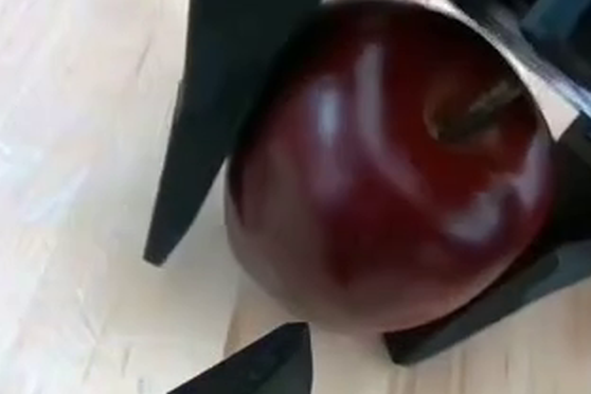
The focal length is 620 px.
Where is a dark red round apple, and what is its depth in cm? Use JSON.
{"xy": [389, 203], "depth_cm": 10.6}
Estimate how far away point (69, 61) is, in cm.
16.5
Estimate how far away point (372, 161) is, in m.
0.105
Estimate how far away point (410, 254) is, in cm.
10.9
